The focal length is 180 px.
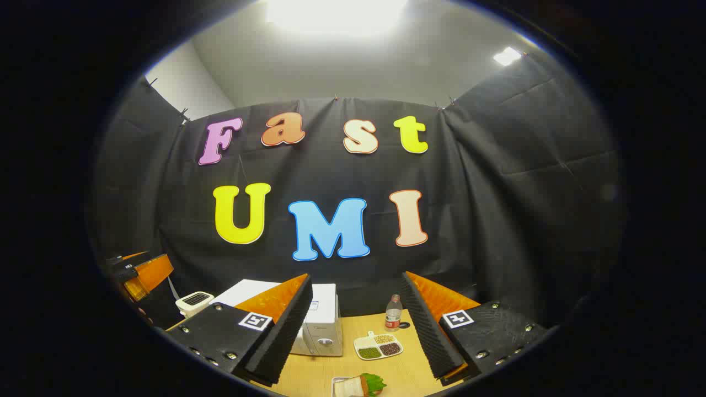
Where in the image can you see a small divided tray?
(378, 346)

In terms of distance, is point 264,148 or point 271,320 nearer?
point 271,320

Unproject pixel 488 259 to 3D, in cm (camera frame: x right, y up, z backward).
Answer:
(64.2, -31.9, -62.0)

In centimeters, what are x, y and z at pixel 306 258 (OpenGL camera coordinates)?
(-21.6, -28.7, -72.9)

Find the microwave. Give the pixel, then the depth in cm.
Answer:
[317,322], 35.1 cm

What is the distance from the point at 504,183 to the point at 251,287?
117.8cm

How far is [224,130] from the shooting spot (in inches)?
27.71

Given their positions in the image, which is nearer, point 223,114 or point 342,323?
point 342,323

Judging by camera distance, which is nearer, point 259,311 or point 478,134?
point 259,311

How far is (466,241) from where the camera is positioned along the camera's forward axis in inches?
30.23

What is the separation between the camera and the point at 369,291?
2.394 feet

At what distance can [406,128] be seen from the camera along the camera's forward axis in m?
0.905

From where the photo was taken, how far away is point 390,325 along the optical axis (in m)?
0.526

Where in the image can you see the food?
[361,385]

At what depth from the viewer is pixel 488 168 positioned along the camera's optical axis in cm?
66.2

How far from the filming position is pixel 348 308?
688 mm

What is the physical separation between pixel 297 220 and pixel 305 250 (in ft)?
0.515

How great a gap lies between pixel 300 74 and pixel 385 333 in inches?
92.51

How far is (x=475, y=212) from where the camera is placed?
29.02 inches

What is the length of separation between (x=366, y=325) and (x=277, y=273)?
0.475m

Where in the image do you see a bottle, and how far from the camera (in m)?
(392, 313), 0.533 m

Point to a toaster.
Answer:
[193,302]
